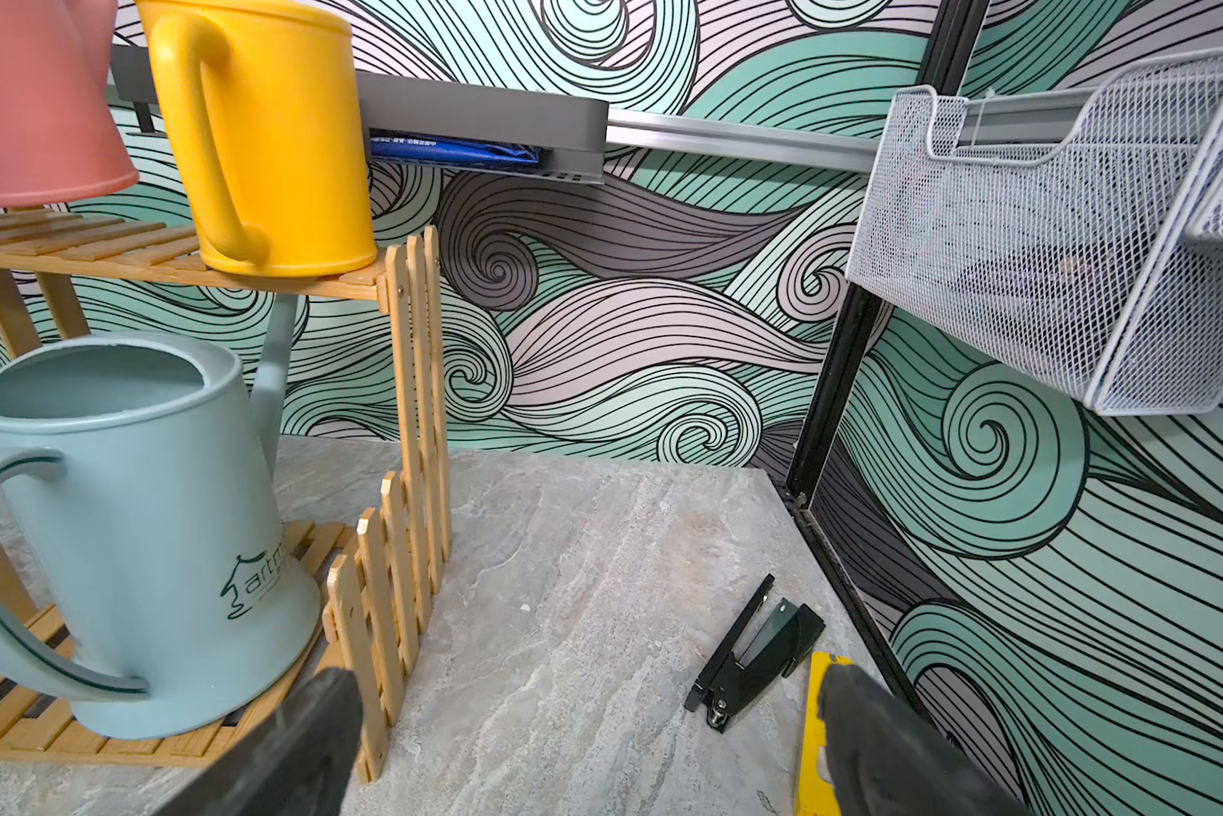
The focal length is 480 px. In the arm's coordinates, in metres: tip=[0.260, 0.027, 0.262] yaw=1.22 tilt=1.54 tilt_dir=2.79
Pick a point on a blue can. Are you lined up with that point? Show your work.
Blue can: pixel (141, 513)
Spot straight below the gripper: below the image
Gap right in the image ≈ -0.223 m
Gap up in the image ≈ 0.137 m
Image right, in the arm's axes = (cos(yaw), sin(yaw)) = (cos(1.22), sin(1.22)) = (0.344, 0.939)
Image up, in the arm's axes = (-sin(yaw), cos(yaw)) = (-0.939, 0.344)
Move = gap right * image right + gap up * image up = -0.223 * (0.344, 0.939) + 0.137 * (-0.939, 0.344) = (-0.205, -0.162) m
New position = tip + move = (0.260, 0.027) + (-0.205, -0.162) = (0.055, -0.135) m
Distance to move = sqrt((-0.205)^2 + (-0.162)^2) = 0.261 m
Lined up (within 0.02 m)? 0.261 >= 0.02, so no
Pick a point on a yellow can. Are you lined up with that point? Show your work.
Yellow can: pixel (282, 141)
Spot straight below the gripper: below the image
Gap right in the image ≈ -0.157 m
Gap up in the image ≈ 0.211 m
Image right, in the arm's axes = (cos(yaw), sin(yaw)) = (cos(1.22), sin(1.22)) = (0.344, 0.939)
Image up, in the arm's axes = (-sin(yaw), cos(yaw)) = (-0.939, 0.344)
Move = gap right * image right + gap up * image up = -0.157 * (0.344, 0.939) + 0.211 * (-0.939, 0.344) = (-0.252, -0.075) m
New position = tip + move = (0.260, 0.027) + (-0.252, -0.075) = (0.008, -0.048) m
Distance to move = sqrt((-0.252)^2 + (-0.075)^2) = 0.263 m
Lined up (within 0.02 m)? 0.263 >= 0.02, so no
